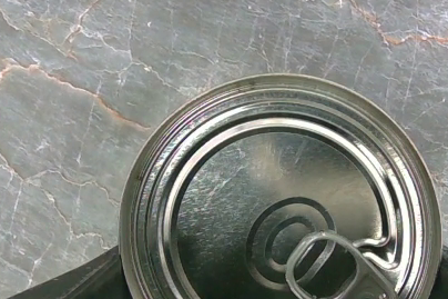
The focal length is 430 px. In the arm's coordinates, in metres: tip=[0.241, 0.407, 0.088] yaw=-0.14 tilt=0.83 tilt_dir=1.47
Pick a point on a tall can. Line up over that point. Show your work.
Tall can: at (281, 246)
Spot straight below the gripper: (279, 246)
Error right in the image ≈ 0.002 m
Error up in the image ≈ 0.005 m
Image right, in the arm's axes = (cos(yaw), sin(yaw)) = (cos(-0.14), sin(-0.14)) = (0.990, -0.140)
Image up, in the arm's axes = (-sin(yaw), cos(yaw)) = (0.140, 0.990)
Move = error right × image right + error up × image up = 0.002 × (0.990, -0.140) + 0.005 × (0.140, 0.990) = (0.003, 0.005) m
Goal = tip + move = (0.241, 0.407) + (0.003, 0.005) = (0.244, 0.412) m
Length of the move = √(0.003² + 0.005²) = 0.006 m
Lined up already (within 0.02 m)? 0.006 < 0.02, so yes
